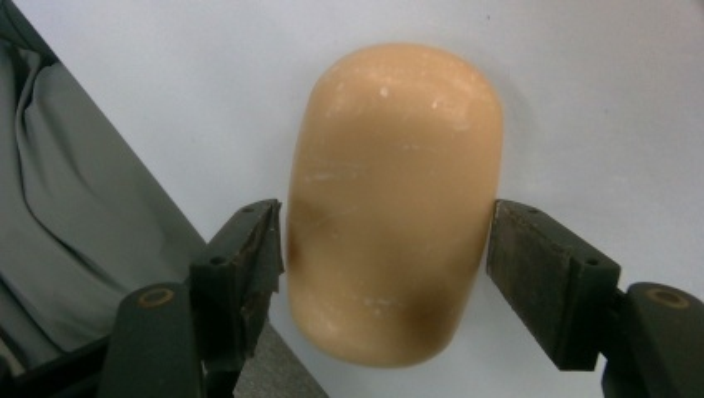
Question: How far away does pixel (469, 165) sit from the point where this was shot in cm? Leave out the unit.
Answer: 7.7

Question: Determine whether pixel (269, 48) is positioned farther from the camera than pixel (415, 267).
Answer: Yes

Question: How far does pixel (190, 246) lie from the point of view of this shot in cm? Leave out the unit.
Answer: 20.8

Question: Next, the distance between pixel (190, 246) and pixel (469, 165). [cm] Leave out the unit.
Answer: 18.0

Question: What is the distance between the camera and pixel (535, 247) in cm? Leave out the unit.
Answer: 7.5

